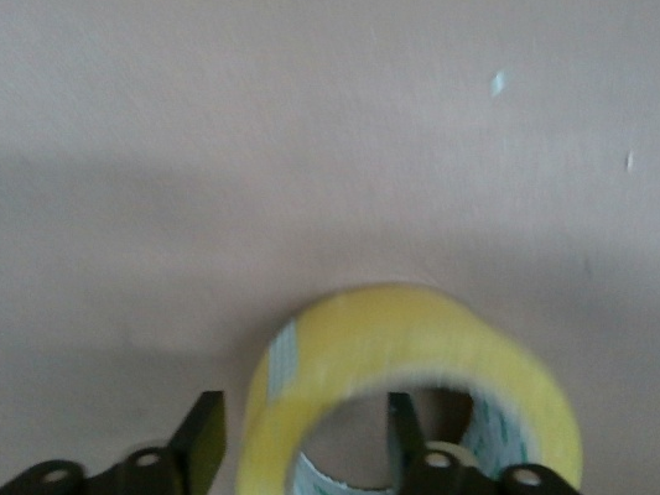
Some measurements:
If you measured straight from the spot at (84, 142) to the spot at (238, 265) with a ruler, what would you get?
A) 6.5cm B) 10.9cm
A)
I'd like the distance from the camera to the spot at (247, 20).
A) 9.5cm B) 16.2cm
B)
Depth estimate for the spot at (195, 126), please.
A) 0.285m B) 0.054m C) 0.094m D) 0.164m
D)
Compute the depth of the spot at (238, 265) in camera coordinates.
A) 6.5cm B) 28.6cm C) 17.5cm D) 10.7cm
C)
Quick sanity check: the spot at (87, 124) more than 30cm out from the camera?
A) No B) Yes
A)
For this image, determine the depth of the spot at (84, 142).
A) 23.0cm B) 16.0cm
B)
